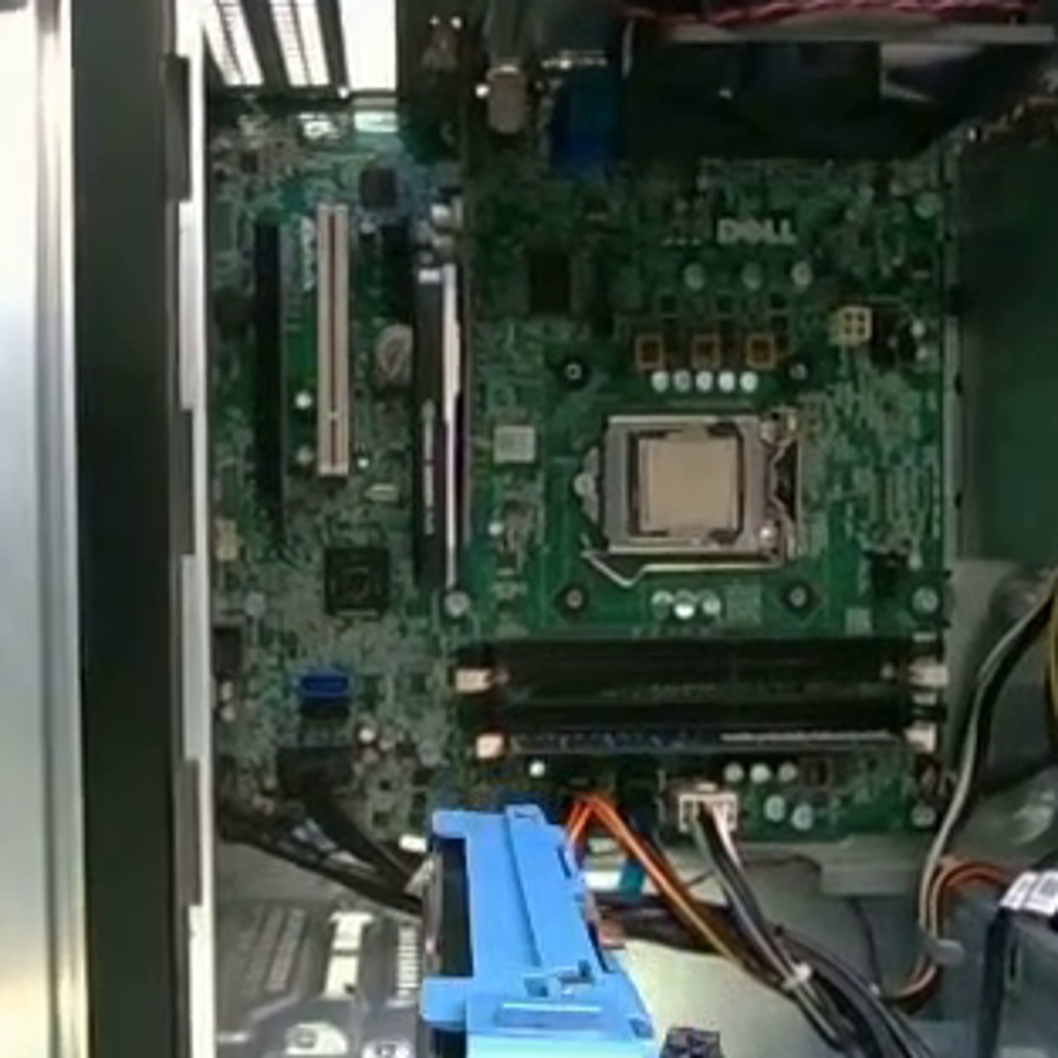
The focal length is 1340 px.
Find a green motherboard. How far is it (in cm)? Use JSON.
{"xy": [596, 427], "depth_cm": 43.9}
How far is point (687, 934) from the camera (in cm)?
39.4
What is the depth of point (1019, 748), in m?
0.456
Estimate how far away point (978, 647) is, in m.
0.455
